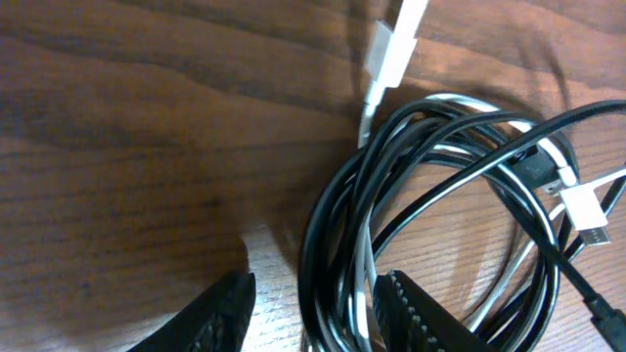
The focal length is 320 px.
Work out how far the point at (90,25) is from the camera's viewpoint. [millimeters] 72
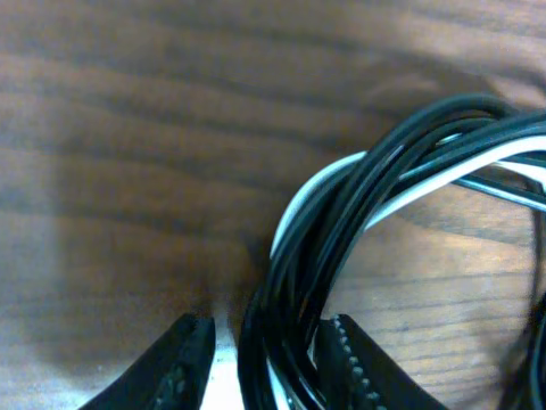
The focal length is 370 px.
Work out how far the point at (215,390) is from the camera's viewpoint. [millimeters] 102
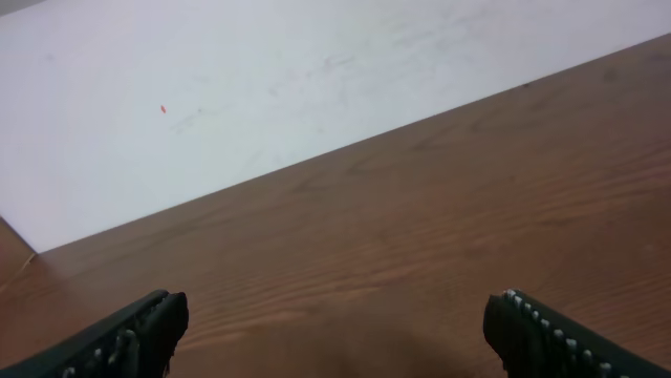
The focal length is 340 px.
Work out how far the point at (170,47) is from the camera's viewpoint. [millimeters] 516
